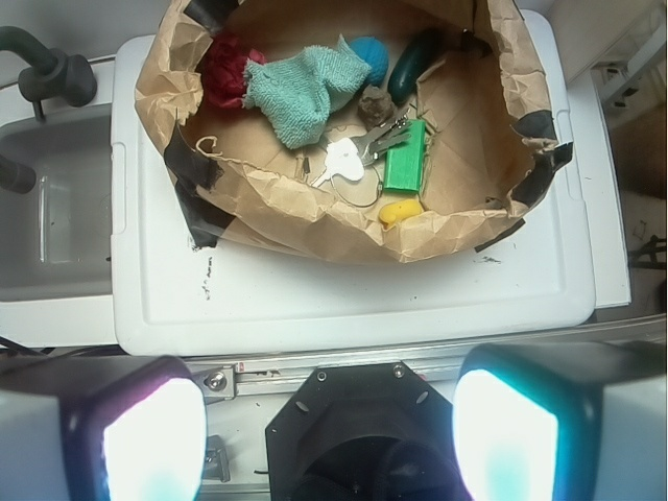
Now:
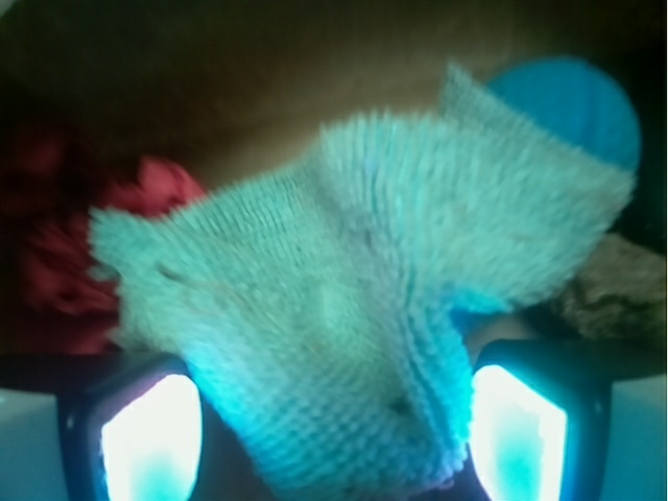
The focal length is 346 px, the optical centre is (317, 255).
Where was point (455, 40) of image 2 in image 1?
[349, 24]
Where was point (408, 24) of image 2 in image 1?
[333, 16]
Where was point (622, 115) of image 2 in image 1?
[379, 53]
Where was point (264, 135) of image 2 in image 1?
[281, 47]
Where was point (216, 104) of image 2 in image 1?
[267, 34]
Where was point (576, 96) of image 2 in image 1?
[367, 47]
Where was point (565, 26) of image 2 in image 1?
[388, 23]
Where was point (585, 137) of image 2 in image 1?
[366, 57]
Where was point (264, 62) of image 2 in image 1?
[285, 22]
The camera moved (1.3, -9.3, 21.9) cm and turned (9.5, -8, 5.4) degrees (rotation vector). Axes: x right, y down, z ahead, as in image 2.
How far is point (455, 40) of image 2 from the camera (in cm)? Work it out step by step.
Match in image 1: (349, 24)
Lens distortion: too large to triangulate
Depth ≈ 9.7 cm
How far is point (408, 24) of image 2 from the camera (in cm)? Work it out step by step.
Match in image 1: (333, 16)
Lens distortion: too large to triangulate
Depth ≈ 9.4 cm
